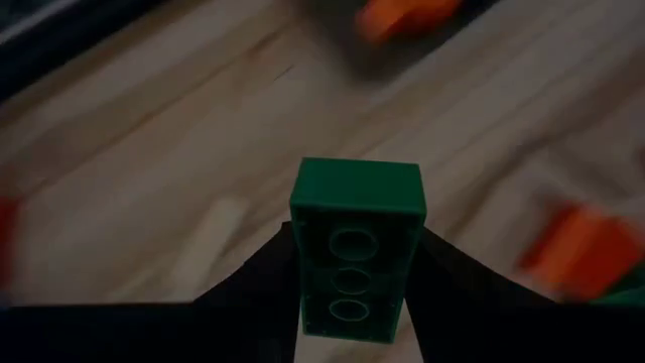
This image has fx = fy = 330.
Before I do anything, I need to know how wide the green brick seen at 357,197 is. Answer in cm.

About 2.9 centimetres

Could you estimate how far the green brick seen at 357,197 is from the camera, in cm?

About 7.7 centimetres

